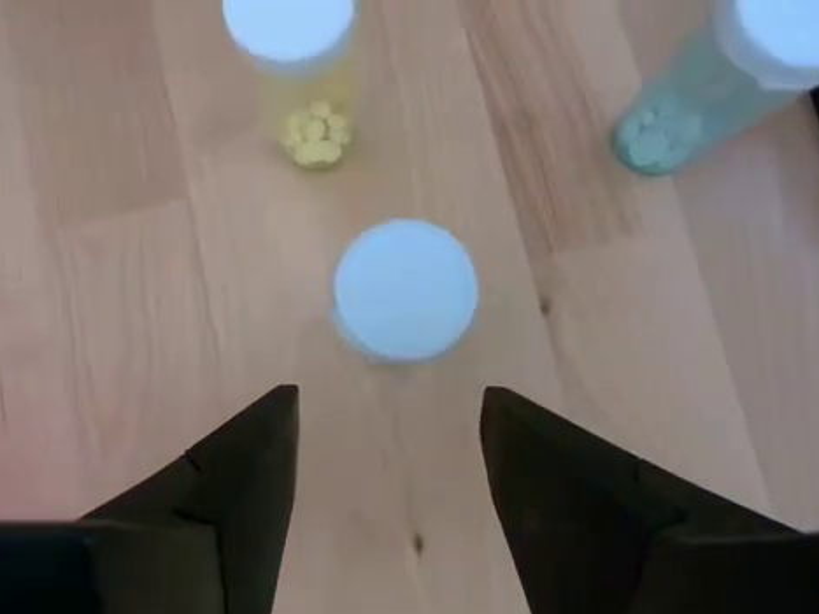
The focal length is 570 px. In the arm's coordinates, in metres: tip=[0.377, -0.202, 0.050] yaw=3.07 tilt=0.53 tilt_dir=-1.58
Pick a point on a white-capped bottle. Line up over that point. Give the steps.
White-capped bottle: pixel (404, 290)
Going straight down, the gripper lands at: (382, 423)
Error right in the picture: about 0.002 m
Error up in the picture: about 0.022 m
Picture right, in the arm's axes = (cos(yaw), sin(yaw)) = (cos(3.07), sin(3.07)) = (-0.997, 0.072)
Picture up, in the arm's axes = (-sin(yaw), cos(yaw)) = (-0.072, -0.997)
Move = error right * picture right + error up * picture up = 0.002 * (-0.997, 0.072) + 0.022 * (-0.072, -0.997) = (-0.004, -0.022) m
New position = tip + move = (0.377, -0.202) + (-0.004, -0.022) = (0.373, -0.224) m
Length of the move = sqrt((-0.004)^2 + (-0.022)^2) = 0.022 m
Lined up already (within 0.02 m)? 0.022 >= 0.02, so no
